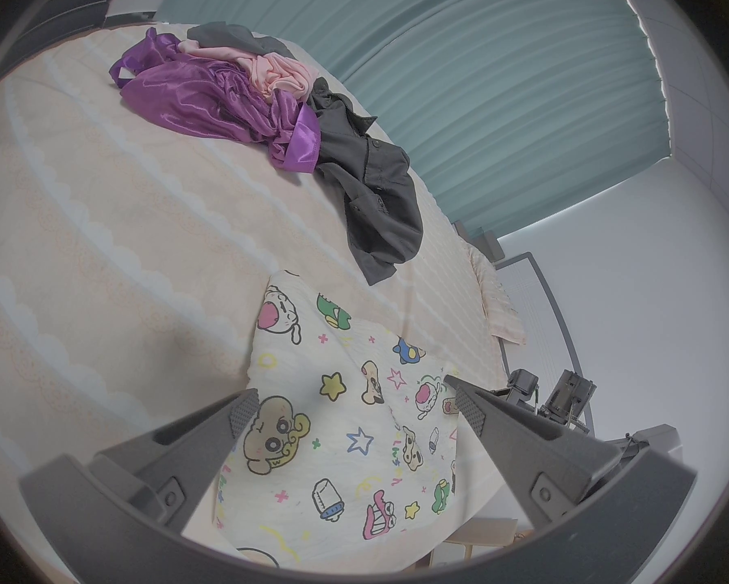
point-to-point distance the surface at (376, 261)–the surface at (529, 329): 137.6 centimeters
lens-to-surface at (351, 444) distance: 14.0 centimeters
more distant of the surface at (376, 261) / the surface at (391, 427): The surface at (376, 261)
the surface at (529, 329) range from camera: 115.2 centimeters
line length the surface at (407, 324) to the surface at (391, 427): 18.8 centimeters
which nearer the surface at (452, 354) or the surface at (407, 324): The surface at (407, 324)
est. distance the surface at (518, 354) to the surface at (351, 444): 141.3 centimeters
